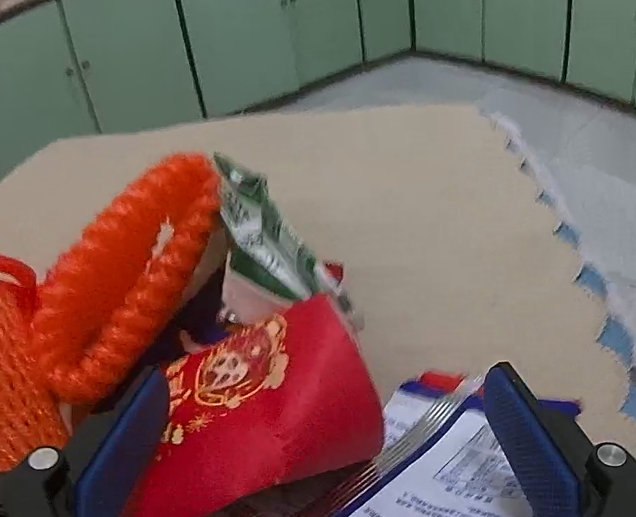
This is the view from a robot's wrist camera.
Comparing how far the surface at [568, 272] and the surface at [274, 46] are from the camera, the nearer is the surface at [568, 272].
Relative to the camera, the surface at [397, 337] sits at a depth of 187mm.
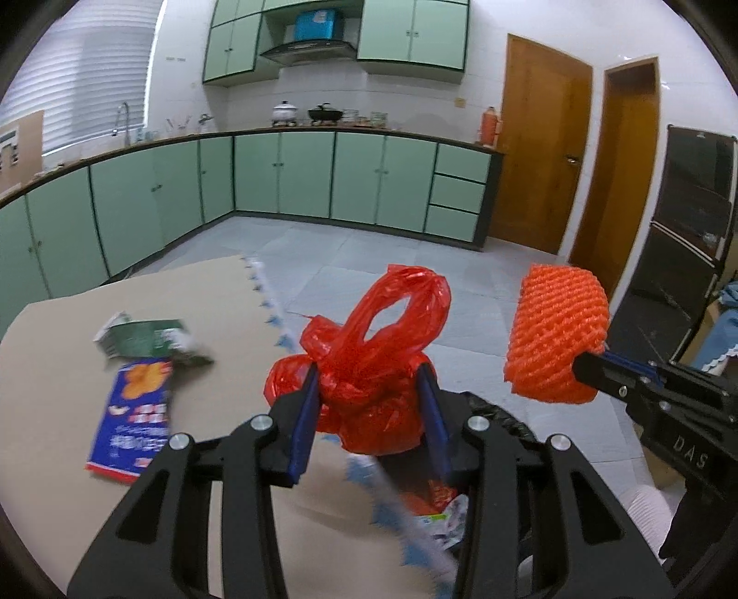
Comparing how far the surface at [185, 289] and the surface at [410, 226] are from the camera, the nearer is the surface at [185, 289].
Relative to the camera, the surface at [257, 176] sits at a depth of 2063mm.
